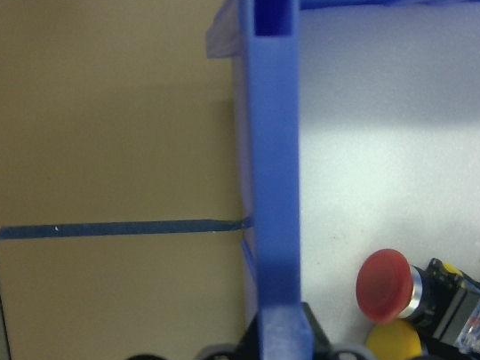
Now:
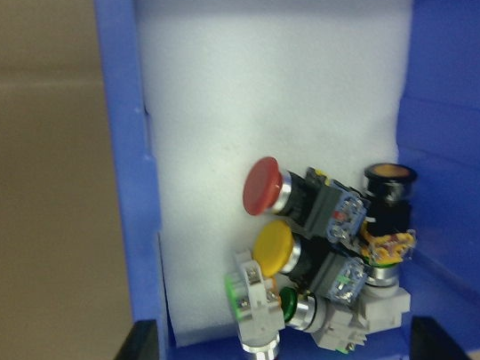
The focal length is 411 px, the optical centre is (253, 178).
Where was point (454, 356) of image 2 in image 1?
on the gripper
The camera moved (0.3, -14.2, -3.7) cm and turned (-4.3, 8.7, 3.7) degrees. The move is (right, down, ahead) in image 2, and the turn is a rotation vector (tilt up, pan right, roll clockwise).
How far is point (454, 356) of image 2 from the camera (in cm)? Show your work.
Match in image 1: it moves with the camera, so can't triangulate
Depth: about 11.8 cm
